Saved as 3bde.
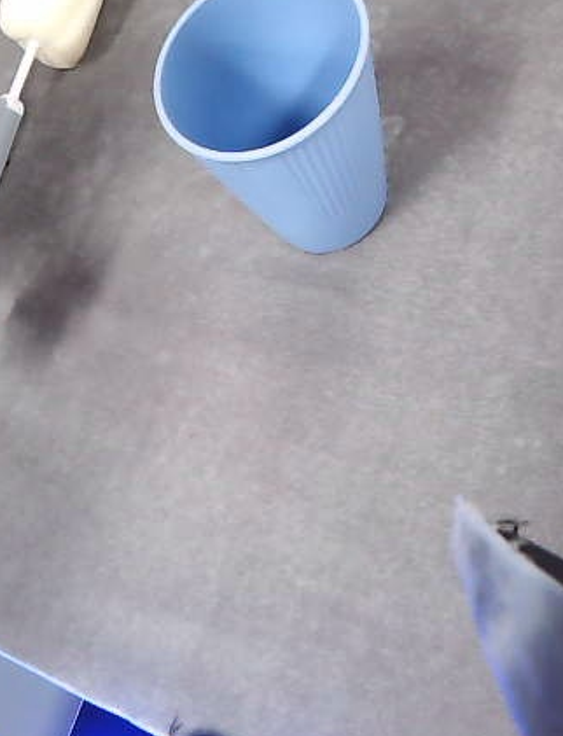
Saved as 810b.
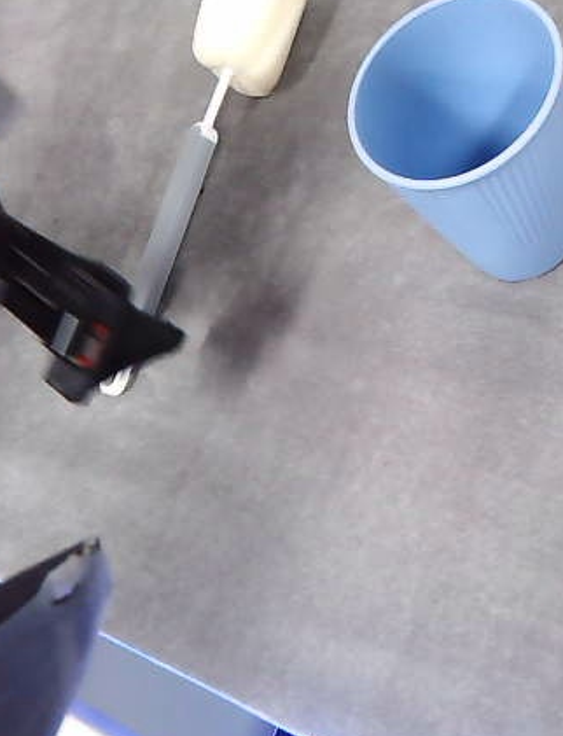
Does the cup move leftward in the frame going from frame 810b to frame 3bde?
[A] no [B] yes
[B]
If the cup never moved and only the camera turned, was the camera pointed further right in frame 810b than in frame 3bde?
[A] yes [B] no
[B]
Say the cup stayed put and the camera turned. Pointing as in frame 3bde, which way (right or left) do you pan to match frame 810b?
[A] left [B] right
[A]
